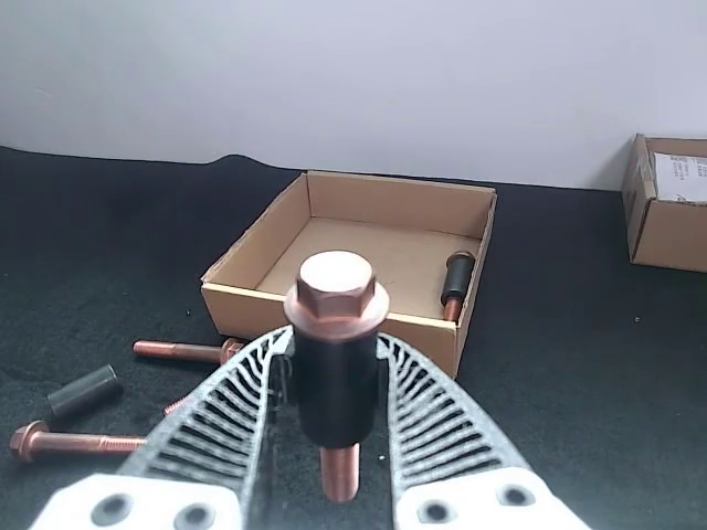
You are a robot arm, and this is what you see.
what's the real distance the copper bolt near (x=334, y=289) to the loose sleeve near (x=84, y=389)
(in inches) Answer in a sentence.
The 3D distance between the copper bolt near (x=334, y=289) and the loose sleeve near (x=84, y=389) comes to 9.3 inches.

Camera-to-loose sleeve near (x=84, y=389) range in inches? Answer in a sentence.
From the look of it, the loose sleeve near (x=84, y=389) is 10.9 inches from the camera.

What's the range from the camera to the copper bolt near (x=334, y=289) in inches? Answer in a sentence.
From the lens, the copper bolt near (x=334, y=289) is about 4.1 inches away.

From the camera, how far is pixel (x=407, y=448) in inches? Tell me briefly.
The depth of pixel (x=407, y=448) is 3.6 inches.

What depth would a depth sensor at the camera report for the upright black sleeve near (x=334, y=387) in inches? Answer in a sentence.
The upright black sleeve near (x=334, y=387) lies at roughly 4.5 inches from the camera.

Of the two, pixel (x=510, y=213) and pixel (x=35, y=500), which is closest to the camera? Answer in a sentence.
Measured from the camera, the closer of pixel (x=510, y=213) and pixel (x=35, y=500) is pixel (x=35, y=500).

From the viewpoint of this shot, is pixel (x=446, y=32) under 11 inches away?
No.

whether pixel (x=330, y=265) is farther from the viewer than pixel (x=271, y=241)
No.

